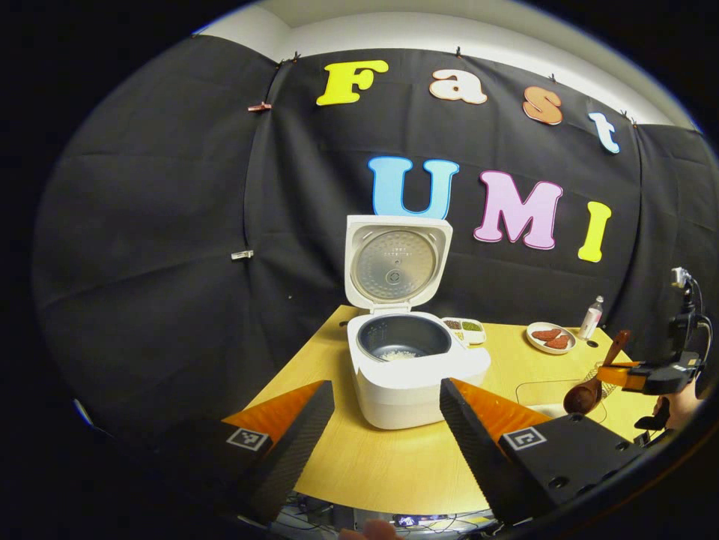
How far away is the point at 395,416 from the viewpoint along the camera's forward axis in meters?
0.332

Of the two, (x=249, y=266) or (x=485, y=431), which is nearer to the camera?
(x=485, y=431)

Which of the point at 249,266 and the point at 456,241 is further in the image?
the point at 249,266

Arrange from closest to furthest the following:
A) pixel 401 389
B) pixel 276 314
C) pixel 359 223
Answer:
pixel 401 389, pixel 359 223, pixel 276 314

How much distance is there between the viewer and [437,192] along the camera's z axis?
78.5cm

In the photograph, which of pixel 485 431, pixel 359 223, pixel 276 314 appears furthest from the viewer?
pixel 276 314

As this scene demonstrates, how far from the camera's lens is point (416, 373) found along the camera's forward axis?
12.83 inches

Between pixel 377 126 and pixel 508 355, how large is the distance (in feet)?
3.285

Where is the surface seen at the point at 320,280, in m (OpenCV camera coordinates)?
(-0.162, 0.051, 0.993)

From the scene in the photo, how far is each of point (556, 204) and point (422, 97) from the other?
0.692m

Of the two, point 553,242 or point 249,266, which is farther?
point 249,266

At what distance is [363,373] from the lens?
12.89 inches

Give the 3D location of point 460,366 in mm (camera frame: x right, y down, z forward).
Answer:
(161, 178, 333)

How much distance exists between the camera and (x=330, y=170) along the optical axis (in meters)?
0.836

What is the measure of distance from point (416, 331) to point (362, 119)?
85.5 centimetres

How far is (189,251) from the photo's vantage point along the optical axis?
674mm

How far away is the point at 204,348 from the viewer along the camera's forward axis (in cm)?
73.4

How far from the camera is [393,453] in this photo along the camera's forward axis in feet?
1.001

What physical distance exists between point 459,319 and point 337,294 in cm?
50.8

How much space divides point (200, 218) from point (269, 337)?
2.236 feet

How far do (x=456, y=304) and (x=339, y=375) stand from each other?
1.833 ft

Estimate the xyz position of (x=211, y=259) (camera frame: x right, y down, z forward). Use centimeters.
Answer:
(-55.6, -4.6, 77.5)

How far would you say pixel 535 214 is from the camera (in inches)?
27.16
